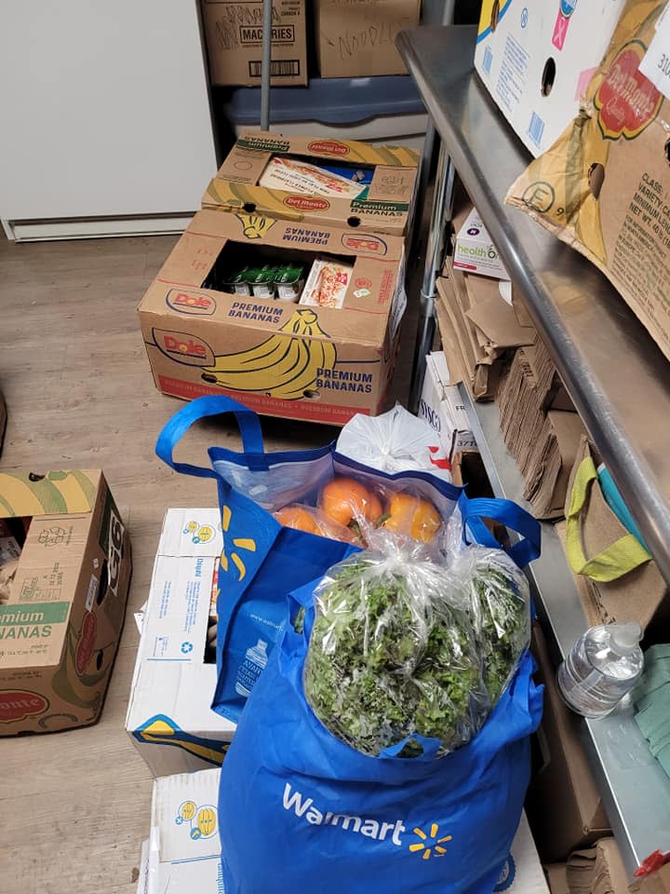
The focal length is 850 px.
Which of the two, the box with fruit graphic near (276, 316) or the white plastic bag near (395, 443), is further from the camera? My answer is the box with fruit graphic.
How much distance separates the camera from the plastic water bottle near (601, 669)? The plastic water bottle near (601, 669) sits about 0.88 metres away.
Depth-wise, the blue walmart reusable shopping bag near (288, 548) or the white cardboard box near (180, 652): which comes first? The blue walmart reusable shopping bag is closer.
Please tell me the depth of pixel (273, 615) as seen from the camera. Somewhere near 1.07 metres.
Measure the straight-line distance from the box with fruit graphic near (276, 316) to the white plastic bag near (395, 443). The distance is about 0.43 metres.
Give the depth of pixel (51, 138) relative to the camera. Around 2.24 metres.
